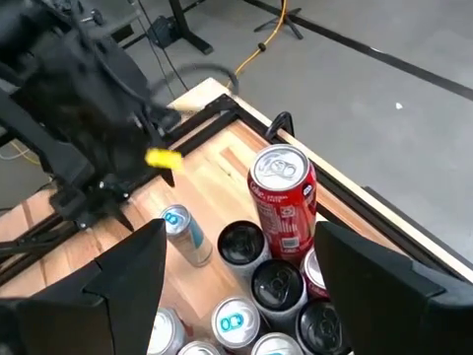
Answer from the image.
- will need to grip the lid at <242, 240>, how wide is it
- About 5.4 cm.
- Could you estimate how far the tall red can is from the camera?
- About 28.7 cm.
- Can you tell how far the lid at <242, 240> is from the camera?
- About 36.1 cm.
